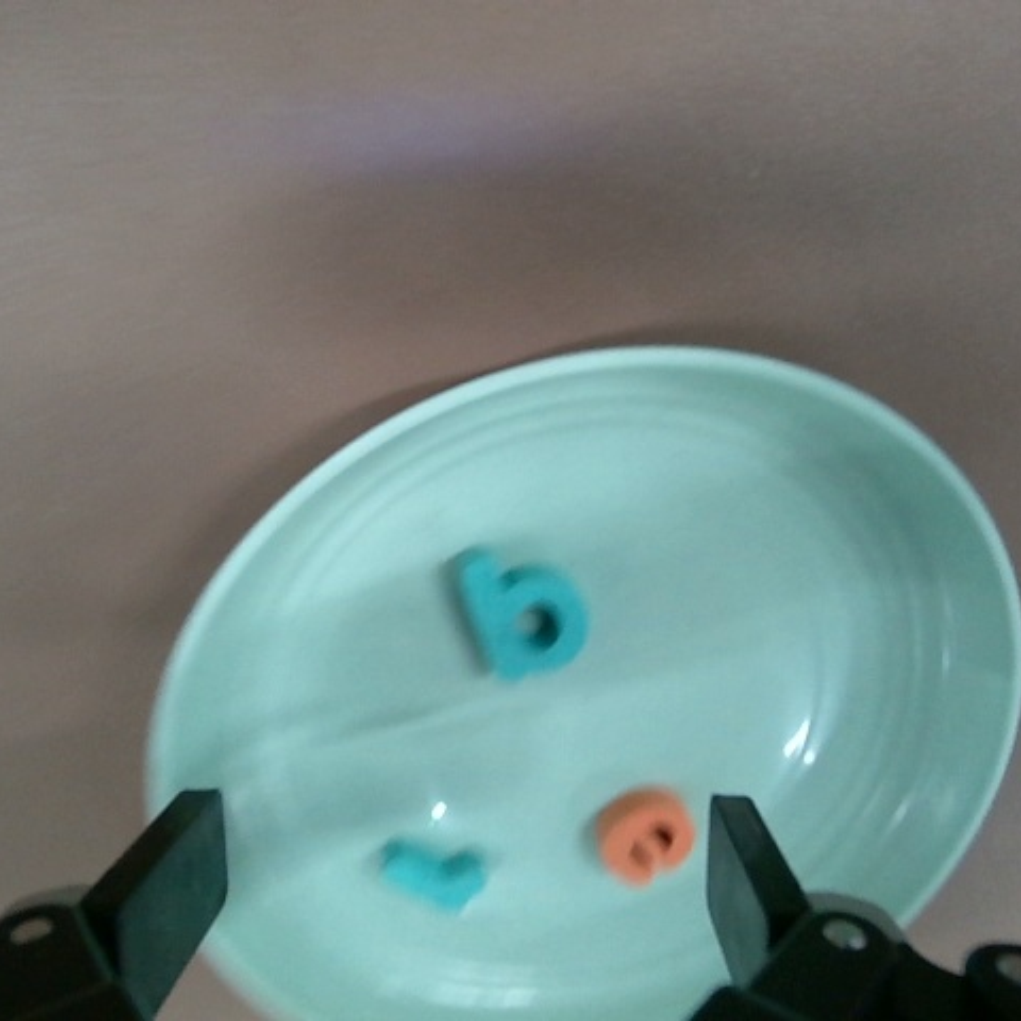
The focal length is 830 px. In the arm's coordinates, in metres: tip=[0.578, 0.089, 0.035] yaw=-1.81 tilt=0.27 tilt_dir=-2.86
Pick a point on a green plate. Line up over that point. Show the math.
Green plate: pixel (909, 534)
Where the gripper would land: (460, 711)
Error right in the image ≈ 0.102 m
Error up in the image ≈ 0.043 m
Image right, in the arm's axes = (cos(yaw), sin(yaw)) = (cos(-1.81), sin(-1.81)) = (-0.237, -0.972)
Image up, in the arm's axes = (-sin(yaw), cos(yaw)) = (0.972, -0.237)
Move = error right · image right + error up · image up = 0.102 · (-0.237, -0.972) + 0.043 · (0.972, -0.237) = (0.018, -0.109) m
New position = tip + move = (0.578, 0.089) + (0.018, -0.109) = (0.596, -0.020) m
Length of the move = √(0.018² + (-0.109)²) = 0.110 m
Lined up before the move (within 0.02 m)? 0.110 ≥ 0.02, so no
